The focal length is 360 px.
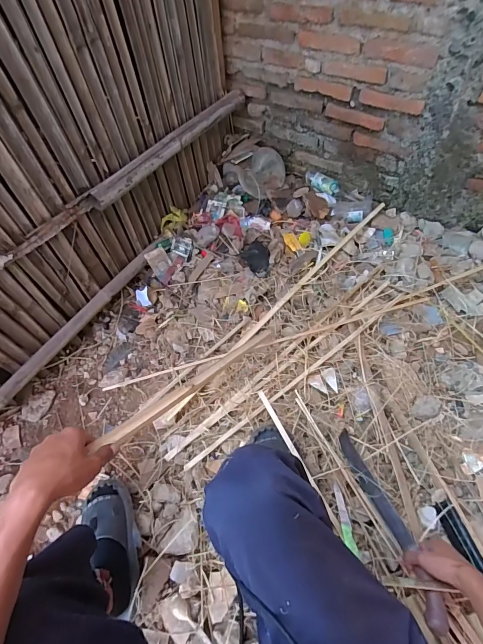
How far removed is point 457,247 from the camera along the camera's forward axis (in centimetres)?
129.4

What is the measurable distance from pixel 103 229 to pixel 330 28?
0.974 m

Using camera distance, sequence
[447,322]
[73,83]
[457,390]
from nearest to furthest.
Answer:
[73,83], [457,390], [447,322]

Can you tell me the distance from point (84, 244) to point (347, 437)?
3.155ft

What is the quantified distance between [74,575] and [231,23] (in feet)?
5.440

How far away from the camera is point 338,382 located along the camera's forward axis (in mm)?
1051

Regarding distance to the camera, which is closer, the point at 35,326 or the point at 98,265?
the point at 35,326

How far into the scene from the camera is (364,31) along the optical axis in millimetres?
1087

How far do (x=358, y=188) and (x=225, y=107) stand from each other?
61.0cm

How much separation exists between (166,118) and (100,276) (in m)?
0.584

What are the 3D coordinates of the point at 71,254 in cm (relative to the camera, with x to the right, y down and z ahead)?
(-51.3, -20.4, 107.5)

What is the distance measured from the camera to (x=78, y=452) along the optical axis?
1.393 ft

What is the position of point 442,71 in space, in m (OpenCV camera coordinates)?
(0.583, -0.725, 1.032)

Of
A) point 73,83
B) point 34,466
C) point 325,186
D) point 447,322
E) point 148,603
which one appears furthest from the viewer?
point 325,186

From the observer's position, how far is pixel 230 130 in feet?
5.225

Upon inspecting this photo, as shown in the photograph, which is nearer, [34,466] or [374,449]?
[34,466]

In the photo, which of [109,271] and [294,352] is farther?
[109,271]

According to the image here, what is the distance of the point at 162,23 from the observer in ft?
3.487

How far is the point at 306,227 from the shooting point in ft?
4.512

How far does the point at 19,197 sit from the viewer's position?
2.993 ft

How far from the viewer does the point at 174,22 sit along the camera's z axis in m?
1.095

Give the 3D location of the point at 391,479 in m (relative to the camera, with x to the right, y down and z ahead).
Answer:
(0.380, 0.400, 0.901)

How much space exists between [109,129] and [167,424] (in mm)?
877
